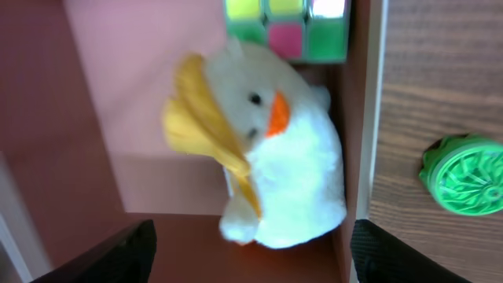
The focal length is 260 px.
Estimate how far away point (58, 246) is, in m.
0.171
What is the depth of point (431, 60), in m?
0.161
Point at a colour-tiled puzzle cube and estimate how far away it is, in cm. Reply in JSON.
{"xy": [299, 27], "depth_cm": 11.3}
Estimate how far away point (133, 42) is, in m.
0.187
